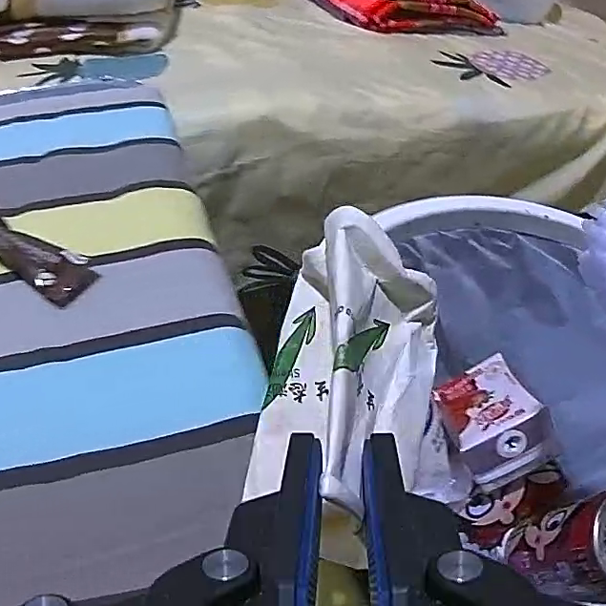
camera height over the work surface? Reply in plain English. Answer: The lens's height over the work surface is 176 mm.
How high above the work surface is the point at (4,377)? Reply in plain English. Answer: The point at (4,377) is 0 mm above the work surface.
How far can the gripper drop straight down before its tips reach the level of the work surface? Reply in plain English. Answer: To bring its tips level with the work surface, the hand must descend 61 mm.
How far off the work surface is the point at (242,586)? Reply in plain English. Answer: Measured up from the work surface, the point at (242,586) is at 97 mm.
